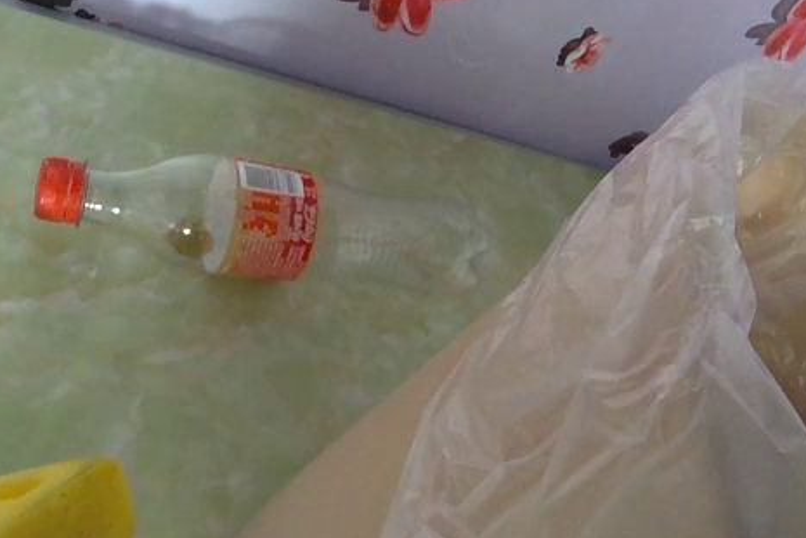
How far must you still advance to be level with the bottle located at [241, 217]? Round it.

23 centimetres

how far left-right is the bottle located at [241, 217] relative to the hand
Round it.

11 centimetres left

